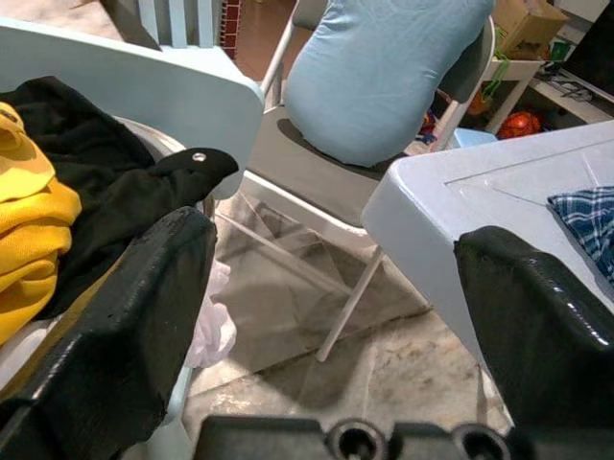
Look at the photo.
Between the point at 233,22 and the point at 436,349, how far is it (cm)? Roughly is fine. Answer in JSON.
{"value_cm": 124}
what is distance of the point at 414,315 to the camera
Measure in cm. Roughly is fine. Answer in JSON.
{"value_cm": 110}
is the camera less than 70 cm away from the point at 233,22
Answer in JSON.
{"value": false}
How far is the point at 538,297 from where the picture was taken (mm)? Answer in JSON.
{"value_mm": 70}
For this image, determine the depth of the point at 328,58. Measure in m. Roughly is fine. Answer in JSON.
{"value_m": 0.78}
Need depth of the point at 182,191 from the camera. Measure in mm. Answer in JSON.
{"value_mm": 353}
